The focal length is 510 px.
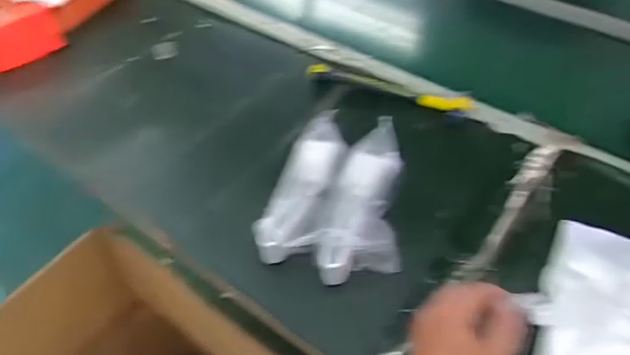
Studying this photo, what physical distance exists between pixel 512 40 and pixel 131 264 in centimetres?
108.9

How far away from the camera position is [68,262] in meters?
0.709

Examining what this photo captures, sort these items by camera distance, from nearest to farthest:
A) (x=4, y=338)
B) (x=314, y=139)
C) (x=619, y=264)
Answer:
(x=619, y=264) < (x=314, y=139) < (x=4, y=338)

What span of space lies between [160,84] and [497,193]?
1.947 feet

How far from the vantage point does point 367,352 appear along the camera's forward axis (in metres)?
0.563

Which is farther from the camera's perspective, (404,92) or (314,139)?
(404,92)

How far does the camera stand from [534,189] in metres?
0.606

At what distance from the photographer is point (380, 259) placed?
55.2cm

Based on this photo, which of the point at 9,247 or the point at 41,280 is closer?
the point at 41,280

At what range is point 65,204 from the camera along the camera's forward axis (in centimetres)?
183.3

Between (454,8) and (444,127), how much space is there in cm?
109.8

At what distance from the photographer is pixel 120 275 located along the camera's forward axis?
807 millimetres

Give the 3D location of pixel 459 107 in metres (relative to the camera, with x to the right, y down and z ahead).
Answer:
(0.200, -0.097, 0.708)

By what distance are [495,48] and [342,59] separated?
29.39 inches

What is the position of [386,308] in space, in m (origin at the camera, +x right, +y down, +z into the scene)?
(0.078, 0.142, 0.551)

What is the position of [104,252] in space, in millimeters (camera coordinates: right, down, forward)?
(-311, 110, 754)

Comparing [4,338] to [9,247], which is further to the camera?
[9,247]

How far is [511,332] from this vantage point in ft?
1.416

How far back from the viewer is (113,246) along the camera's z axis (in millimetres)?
763

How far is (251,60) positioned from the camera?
0.907 meters

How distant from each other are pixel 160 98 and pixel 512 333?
0.695 metres

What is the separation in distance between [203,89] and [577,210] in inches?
26.05

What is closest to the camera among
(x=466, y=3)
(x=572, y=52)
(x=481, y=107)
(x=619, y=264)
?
(x=619, y=264)
